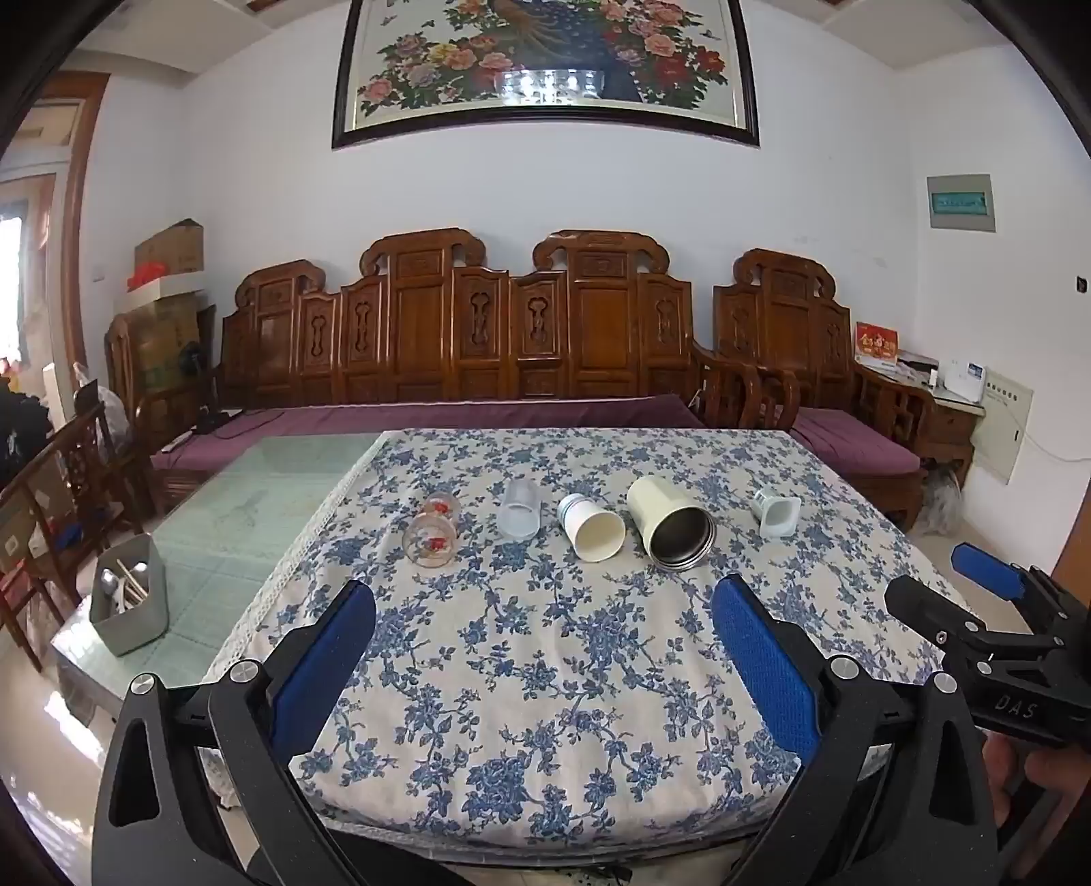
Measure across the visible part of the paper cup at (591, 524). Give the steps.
Physical size ≈ 6.5 cm
Opposite edges: (568, 536), (615, 513)
Apparent size = √((615 − 568)² + (536 − 513)²) = 52 px
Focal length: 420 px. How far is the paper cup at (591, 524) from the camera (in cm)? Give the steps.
Depth = focal length × physical size ÷ apparent size = 420 × 6.5 ÷ 52 = 52.5 cm
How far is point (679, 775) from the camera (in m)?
0.26
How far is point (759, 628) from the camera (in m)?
0.09
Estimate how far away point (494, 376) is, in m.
1.55
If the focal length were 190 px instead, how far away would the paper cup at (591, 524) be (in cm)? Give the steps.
Depth = focal length × physical size ÷ apparent size = 190 × 6.5 ÷ 52 = 23.8 cm
